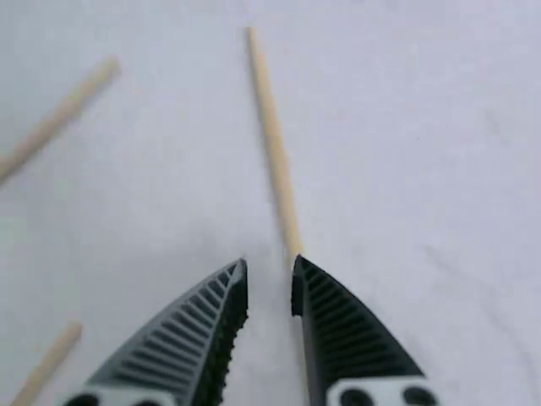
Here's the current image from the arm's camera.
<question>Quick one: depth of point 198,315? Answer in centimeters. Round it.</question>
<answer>The camera is 10 centimeters from point 198,315.</answer>
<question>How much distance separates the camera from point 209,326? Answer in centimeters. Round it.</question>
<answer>It's roughly 10 centimeters from the lens.</answer>
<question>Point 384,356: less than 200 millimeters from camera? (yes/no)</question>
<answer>yes</answer>
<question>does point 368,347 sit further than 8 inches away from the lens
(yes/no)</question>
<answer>no</answer>
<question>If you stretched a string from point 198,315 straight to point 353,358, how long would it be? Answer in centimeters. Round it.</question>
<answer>approx 4 centimeters</answer>
